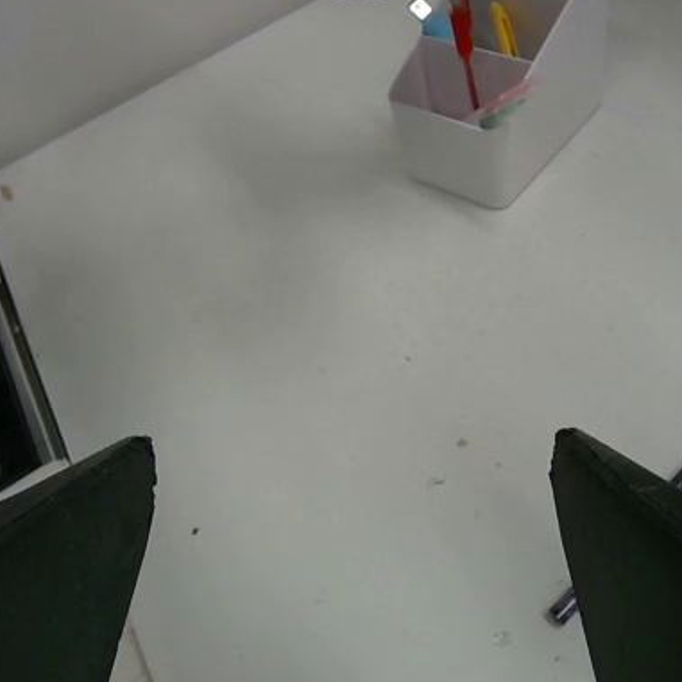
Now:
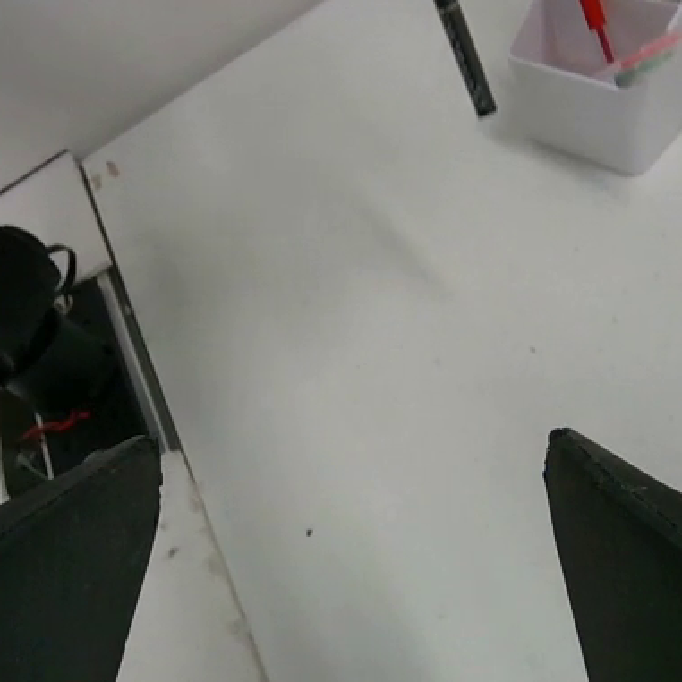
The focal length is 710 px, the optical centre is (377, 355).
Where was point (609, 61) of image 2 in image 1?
[476, 108]
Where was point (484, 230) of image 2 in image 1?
[366, 253]
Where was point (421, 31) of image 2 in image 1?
[313, 79]
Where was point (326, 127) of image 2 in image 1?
[222, 161]
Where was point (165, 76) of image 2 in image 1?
[64, 107]
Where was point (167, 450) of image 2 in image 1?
[54, 458]
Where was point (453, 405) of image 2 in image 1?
[335, 409]
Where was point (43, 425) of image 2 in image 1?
out of view
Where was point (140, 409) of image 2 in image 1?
[26, 419]
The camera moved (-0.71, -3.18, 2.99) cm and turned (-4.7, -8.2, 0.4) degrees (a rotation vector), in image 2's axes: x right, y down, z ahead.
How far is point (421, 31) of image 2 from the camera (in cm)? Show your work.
In image 1: (313, 79)
Lens distortion: small
With the camera's turn undone = (313, 79) rotated by (4.7, 8.2, -0.4) degrees = (412, 11)
Parallax in y = 11 − 31 = -20 px
Pixels from centre = 11 − 355 = -344 px
Depth = (focal length × move down − pixels from centre × move ahead) / parallax = (710 × (-3.18) − (-344) × 2.99) / (-20) = (-2257.8 − (-1028.56)) / (-20) = -1229.24 / (-20) = 61.5 cm
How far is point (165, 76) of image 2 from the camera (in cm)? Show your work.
In image 1: (64, 107)
Lens distortion: small
With the camera's turn undone = (64, 107) rotated by (4.7, 8.2, -0.4) degrees = (169, 56)
Parallax in y = 56 − 76 = -20 px
Pixels from centre = 56 − 355 = -299 px
Depth = (focal length × move down − pixels from centre × move ahead) / parallax = (710 × (-3.18) − (-299) × 2.99) / (-20) = (-2257.8 − (-894.01)) / (-20) = -1363.79 / (-20) = 68.2 cm
